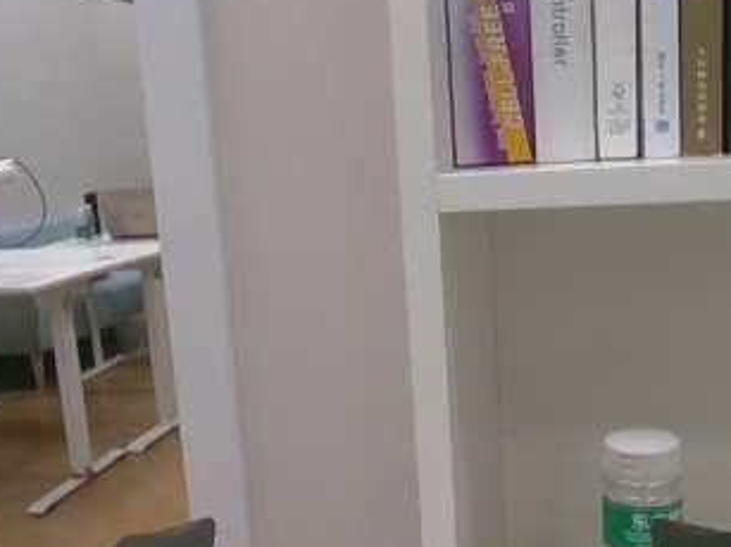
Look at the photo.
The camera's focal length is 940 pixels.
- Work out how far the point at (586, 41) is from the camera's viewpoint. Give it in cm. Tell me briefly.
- About 47 cm from the camera.
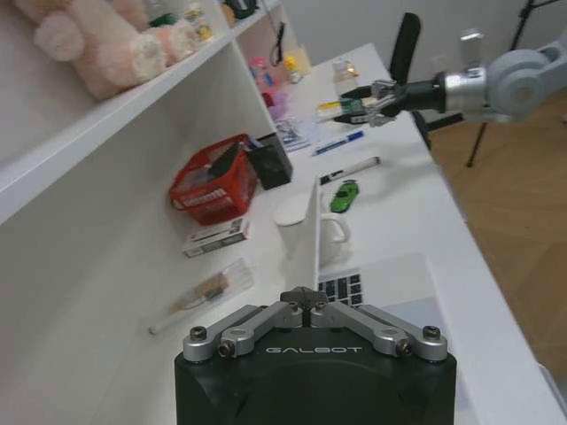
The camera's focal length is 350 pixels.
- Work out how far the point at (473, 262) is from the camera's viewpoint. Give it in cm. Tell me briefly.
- About 45 cm from the camera.
